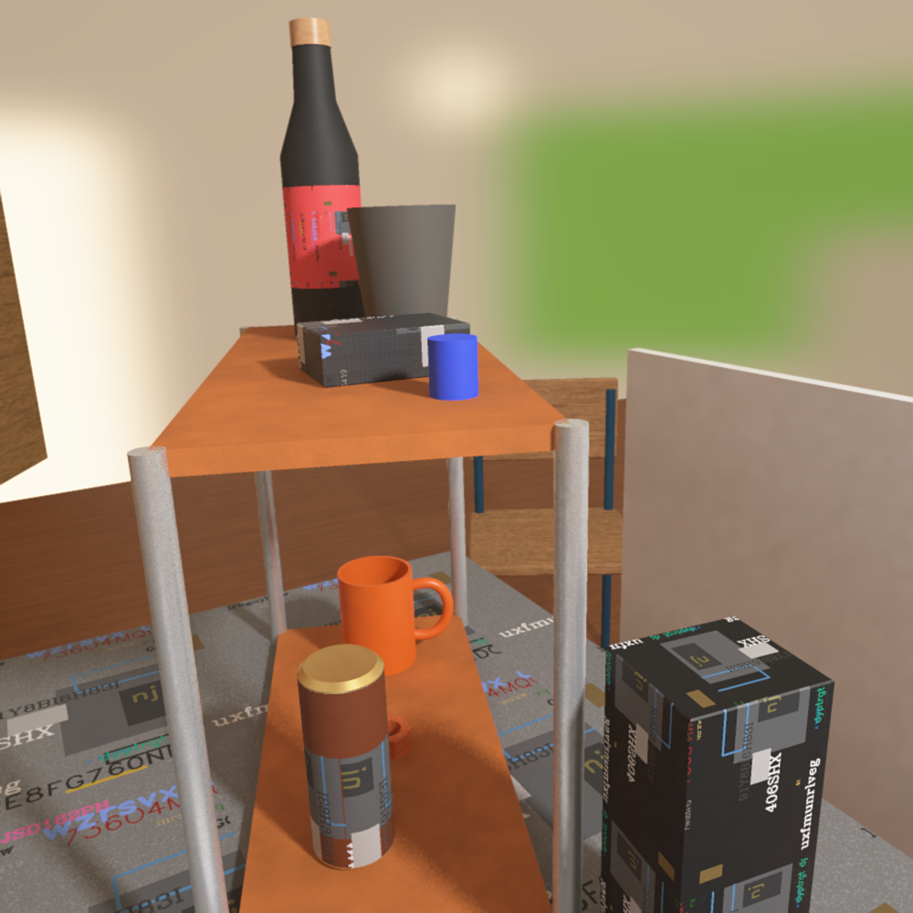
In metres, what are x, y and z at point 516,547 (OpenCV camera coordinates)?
(0.158, 0.240, 2.172)

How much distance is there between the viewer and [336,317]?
25.30 inches

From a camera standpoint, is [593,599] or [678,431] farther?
[593,599]

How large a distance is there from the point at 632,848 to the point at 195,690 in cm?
22.2

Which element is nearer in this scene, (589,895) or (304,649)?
(589,895)

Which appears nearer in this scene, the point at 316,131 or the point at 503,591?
the point at 316,131

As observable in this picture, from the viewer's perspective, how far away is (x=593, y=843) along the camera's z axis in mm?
552

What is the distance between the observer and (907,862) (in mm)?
528

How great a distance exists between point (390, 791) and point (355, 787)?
3.4 cm

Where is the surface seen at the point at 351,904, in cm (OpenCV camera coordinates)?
(-6.3, 26.9, 49.4)

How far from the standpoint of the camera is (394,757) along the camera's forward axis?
2.040 ft

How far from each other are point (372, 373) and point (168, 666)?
19.3cm

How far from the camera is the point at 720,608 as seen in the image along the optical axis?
1.044 m

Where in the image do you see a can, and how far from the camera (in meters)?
(347, 755), 0.492 meters

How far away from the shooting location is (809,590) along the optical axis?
91.7 cm

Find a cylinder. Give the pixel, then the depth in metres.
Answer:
(453,366), 0.417 metres

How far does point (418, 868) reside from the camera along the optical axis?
1.704 ft

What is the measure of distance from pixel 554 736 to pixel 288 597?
0.567 meters

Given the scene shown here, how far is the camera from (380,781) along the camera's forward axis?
0.510 meters
